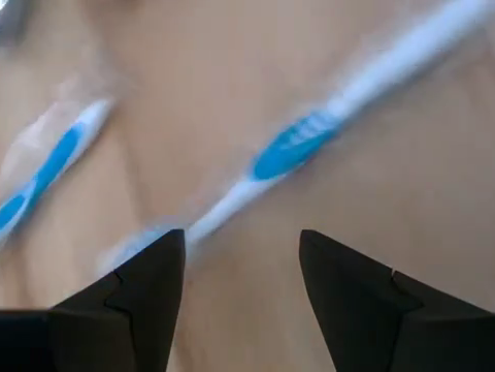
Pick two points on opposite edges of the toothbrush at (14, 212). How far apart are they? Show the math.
Physical span ≈ 1.3 cm
Opposite edges: (4, 202), (23, 220)
Span in the image = √((23 − 4)² + (220 − 202)²) = 26 px
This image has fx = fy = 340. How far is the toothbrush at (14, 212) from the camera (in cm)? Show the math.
Distance = focal length × physical span / span in the image = 340 × 1.3 / 26 = 17.0 cm
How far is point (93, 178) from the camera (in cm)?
15.8
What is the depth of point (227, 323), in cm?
12.9
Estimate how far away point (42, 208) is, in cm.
16.8
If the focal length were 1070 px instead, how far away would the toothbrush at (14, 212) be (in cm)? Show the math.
Distance = focal length × physical span / span in the image = 1070 × 1.3 / 26 = 53.5 cm
